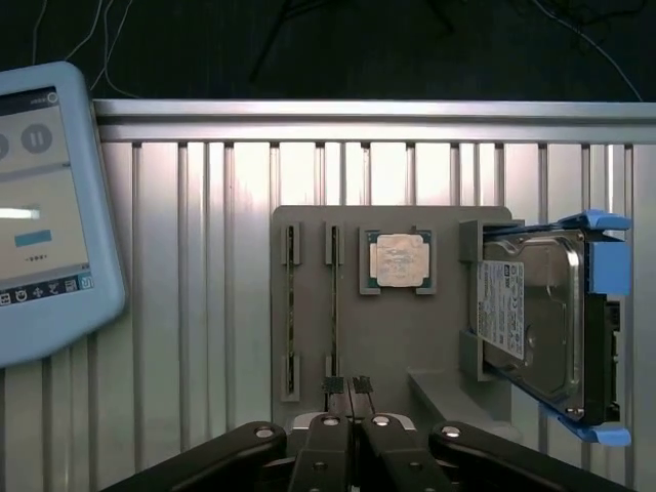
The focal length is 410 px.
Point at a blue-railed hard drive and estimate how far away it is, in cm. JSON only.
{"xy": [533, 319], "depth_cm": 24.0}
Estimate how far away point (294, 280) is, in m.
0.35
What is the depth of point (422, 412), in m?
0.35
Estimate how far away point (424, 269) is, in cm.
33.5
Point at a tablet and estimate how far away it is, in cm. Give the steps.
Location: (41, 206)
Endpoints: (63, 62), (63, 346)
Apparent span = 346 − 62 = 284 px
Physical span ≈ 22.5 cm
Depth = focal length × physical span / apparent span = 410 × 22.5 / 284 = 32.5 cm
